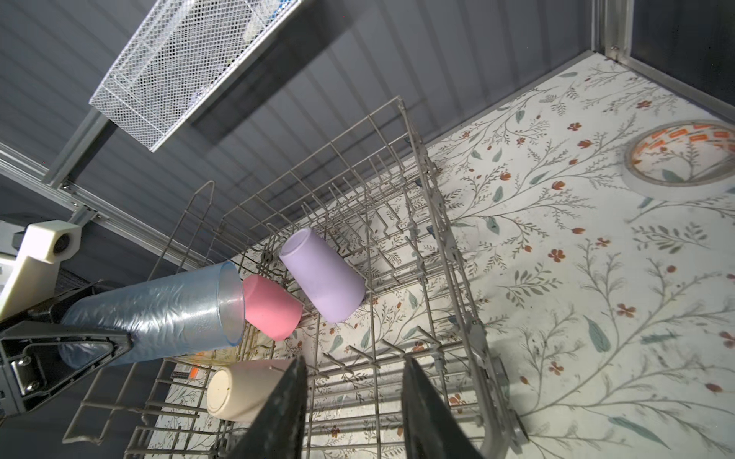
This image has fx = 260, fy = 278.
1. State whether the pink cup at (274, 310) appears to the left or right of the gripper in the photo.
left
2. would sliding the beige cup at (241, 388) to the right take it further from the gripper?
no
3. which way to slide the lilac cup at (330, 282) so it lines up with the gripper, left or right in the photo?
right
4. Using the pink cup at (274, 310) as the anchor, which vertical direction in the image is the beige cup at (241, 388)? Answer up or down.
down
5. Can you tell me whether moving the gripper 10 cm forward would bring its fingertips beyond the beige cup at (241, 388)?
no
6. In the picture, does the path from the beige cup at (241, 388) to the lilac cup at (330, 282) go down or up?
up
